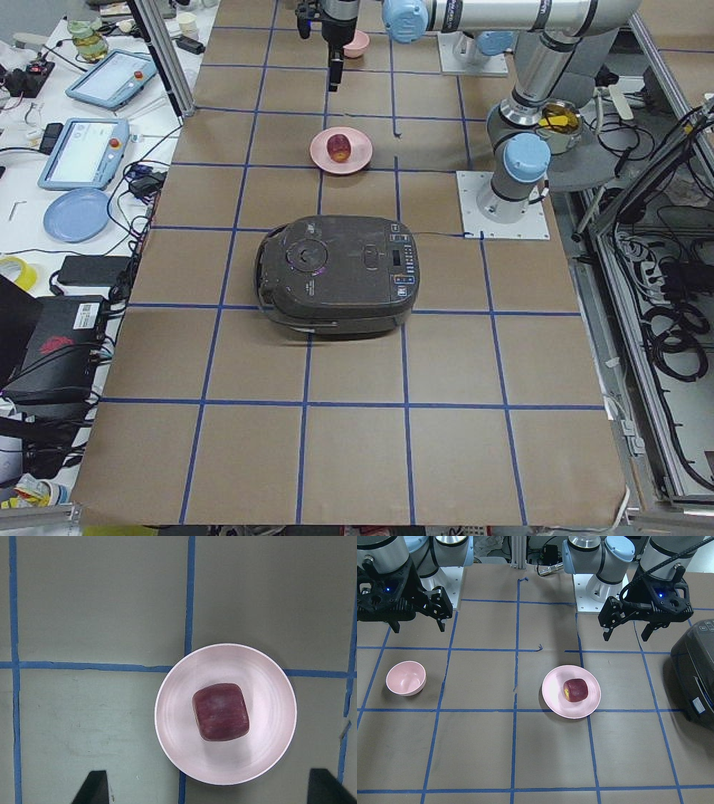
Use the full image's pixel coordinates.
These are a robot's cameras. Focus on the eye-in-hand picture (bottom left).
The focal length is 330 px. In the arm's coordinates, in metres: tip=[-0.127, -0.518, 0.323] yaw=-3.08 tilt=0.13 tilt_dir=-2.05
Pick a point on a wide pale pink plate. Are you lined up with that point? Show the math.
Wide pale pink plate: at (270, 735)
Going straight down, the gripper lands at: (181, 704)
Error right in the picture ≈ 0.125 m
Error up in the picture ≈ -0.047 m
Picture right, in the arm's axes = (cos(yaw), sin(yaw)) = (cos(-3.08), sin(-3.08)) = (-0.998, -0.062)
Picture up, in the arm's axes = (-sin(yaw), cos(yaw)) = (0.062, -0.998)
Move = error right * picture right + error up * picture up = 0.125 * (-0.998, -0.062) + (-0.047) * (0.062, -0.998) = (-0.128, 0.039) m
New position = tip + move = (-0.127, -0.518) + (-0.128, 0.039) = (-0.255, -0.479) m
Distance to move = sqrt((-0.128)^2 + 0.039^2) = 0.134 m
Lined up (within 0.02 m)? 0.134 >= 0.02, so no
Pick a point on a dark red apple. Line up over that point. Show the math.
Dark red apple: at (220, 711)
Going straight down, the gripper lands at: (181, 704)
Error right in the picture ≈ 0.043 m
Error up in the picture ≈ -0.001 m
Picture right, in the arm's axes = (cos(yaw), sin(yaw)) = (cos(-3.08), sin(-3.08)) = (-0.998, -0.062)
Picture up, in the arm's axes = (-sin(yaw), cos(yaw)) = (0.062, -0.998)
Move = error right * picture right + error up * picture up = 0.043 * (-0.998, -0.062) + (-0.001) * (0.062, -0.998) = (-0.043, -0.002) m
New position = tip + move = (-0.127, -0.518) + (-0.043, -0.002) = (-0.170, -0.520) m
Distance to move = sqrt((-0.043)^2 + (-0.002)^2) = 0.043 m
Lined up before moving (within 0.02 m)? 0.043 >= 0.02, so no
